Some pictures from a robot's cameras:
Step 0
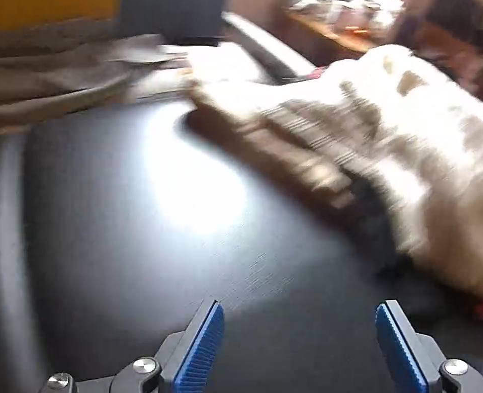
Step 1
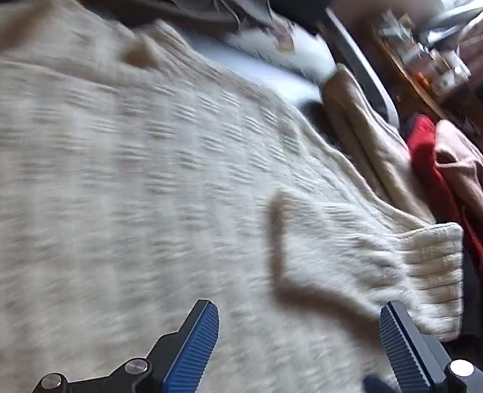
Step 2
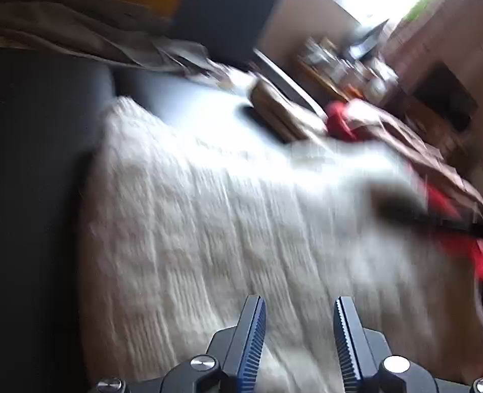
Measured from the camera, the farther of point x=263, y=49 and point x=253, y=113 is point x=263, y=49.
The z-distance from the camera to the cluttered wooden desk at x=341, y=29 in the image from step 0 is 116.0 centimetres.
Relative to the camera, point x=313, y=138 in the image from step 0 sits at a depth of 39.9 centimetres.
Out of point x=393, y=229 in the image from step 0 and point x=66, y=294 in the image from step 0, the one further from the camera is point x=393, y=229 in the image from step 0.
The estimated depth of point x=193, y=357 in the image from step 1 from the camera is 8.9 centimetres.
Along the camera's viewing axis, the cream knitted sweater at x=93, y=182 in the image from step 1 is 15.0 centimetres out.
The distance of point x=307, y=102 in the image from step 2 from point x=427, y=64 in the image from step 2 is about 172.4 centimetres.
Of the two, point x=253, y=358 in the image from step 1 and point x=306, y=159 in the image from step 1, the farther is point x=306, y=159 in the image from step 1.
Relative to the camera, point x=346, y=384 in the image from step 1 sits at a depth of 16.9 centimetres.
